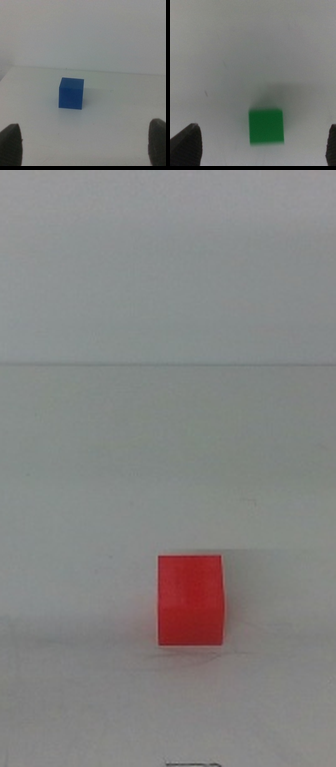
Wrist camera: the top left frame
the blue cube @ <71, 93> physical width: 5.0 centimetres
